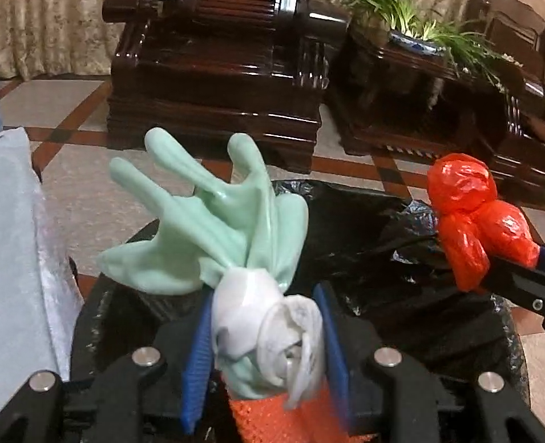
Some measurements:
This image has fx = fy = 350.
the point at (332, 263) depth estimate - 36.3 cm
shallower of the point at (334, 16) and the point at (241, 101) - The point at (334, 16)
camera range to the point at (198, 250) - 12.2 cm
